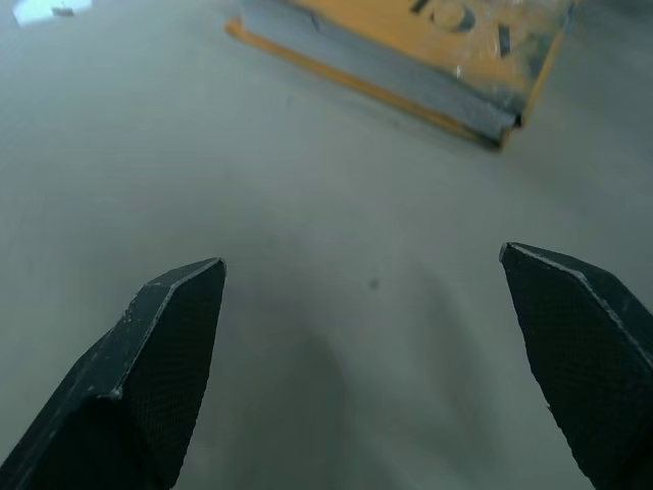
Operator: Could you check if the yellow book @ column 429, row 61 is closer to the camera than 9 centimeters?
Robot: No.
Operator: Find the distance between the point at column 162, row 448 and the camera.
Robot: In this image, the depth of the point at column 162, row 448 is roughly 6.5 centimeters.
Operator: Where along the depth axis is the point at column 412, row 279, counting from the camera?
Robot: From where the picture was taken, the point at column 412, row 279 is about 13.6 centimeters away.
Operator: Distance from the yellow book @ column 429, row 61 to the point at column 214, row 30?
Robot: The distance of the point at column 214, row 30 from the yellow book @ column 429, row 61 is about 11.4 centimeters.
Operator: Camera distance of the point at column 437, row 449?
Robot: The point at column 437, row 449 sits 10.6 centimeters from the camera.
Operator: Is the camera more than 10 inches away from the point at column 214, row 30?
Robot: No.
